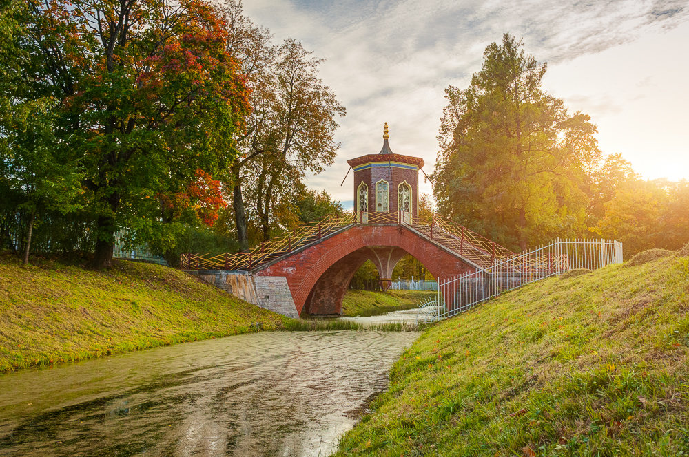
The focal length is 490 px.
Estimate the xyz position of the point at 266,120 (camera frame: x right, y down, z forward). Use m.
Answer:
(-4.68, -6.51, 29.31)

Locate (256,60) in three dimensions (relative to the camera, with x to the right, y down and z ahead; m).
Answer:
(-5.13, -9.84, 28.36)

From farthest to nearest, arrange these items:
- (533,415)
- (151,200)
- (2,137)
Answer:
(151,200), (2,137), (533,415)

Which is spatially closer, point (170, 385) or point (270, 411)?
point (270, 411)

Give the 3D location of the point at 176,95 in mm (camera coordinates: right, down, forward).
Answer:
(-6296, -5003, 18219)

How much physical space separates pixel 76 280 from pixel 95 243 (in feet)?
11.4

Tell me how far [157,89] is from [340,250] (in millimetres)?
12496

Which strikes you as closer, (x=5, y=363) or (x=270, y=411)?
(x=270, y=411)

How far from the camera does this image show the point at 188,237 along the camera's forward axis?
1076 inches

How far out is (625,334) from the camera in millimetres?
5223

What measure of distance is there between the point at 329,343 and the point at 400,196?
50.8 ft

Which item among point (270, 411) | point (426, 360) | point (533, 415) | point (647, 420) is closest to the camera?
point (647, 420)

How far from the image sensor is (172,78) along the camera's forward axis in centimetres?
1748

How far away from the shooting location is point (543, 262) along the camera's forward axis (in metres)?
20.0

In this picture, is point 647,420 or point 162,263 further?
point 162,263

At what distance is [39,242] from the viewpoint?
16906mm

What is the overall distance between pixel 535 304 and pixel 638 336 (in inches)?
224

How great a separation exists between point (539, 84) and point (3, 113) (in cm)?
2766

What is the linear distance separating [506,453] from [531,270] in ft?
54.9

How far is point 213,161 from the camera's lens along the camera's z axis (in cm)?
1928

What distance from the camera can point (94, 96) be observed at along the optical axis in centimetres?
1661

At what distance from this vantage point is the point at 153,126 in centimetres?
1881

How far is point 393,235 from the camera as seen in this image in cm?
2634
